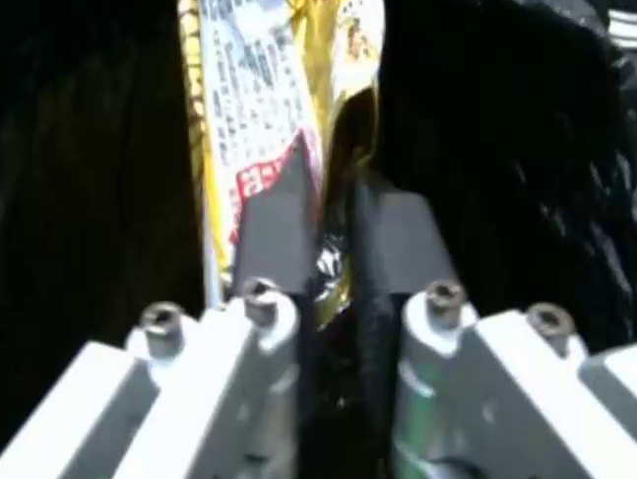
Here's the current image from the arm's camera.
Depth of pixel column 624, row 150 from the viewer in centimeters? 13.5
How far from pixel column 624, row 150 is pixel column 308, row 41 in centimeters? 9.0
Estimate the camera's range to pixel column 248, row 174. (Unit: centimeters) 13.0
